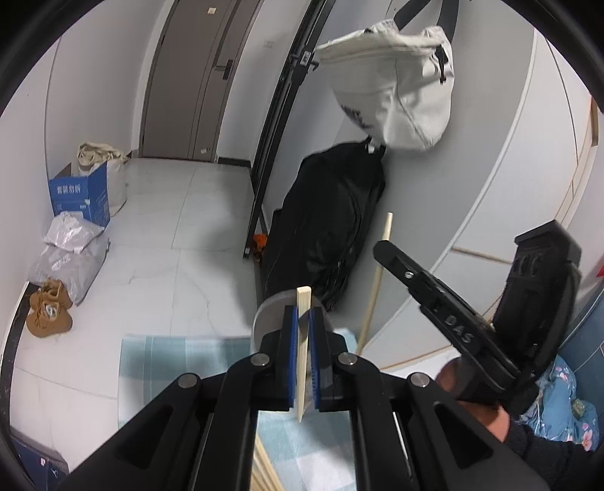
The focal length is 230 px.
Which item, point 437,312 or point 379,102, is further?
point 379,102

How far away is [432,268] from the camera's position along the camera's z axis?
0.36 meters

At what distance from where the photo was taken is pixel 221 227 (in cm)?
132.8

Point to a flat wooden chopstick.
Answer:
(303,351)

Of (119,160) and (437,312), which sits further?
(119,160)

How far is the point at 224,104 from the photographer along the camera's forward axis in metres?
1.77

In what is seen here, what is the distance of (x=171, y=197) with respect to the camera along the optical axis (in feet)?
4.66

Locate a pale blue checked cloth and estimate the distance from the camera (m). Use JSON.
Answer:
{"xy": [181, 355], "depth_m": 0.323}

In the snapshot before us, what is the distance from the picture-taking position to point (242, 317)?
2.983ft

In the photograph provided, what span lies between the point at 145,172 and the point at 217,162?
77.6 centimetres

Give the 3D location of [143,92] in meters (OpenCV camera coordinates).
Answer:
(-1.461, -1.537, 1.358)

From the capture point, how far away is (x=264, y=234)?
125.5cm

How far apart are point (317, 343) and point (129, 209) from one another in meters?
1.59

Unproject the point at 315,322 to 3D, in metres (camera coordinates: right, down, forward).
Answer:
(0.006, 0.029, 0.105)

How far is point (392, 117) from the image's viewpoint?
29.2 centimetres

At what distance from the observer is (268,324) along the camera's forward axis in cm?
24.4

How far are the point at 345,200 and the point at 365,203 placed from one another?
0.04 meters

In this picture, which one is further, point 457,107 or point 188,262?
point 188,262

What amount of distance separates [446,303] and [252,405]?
4.36 inches
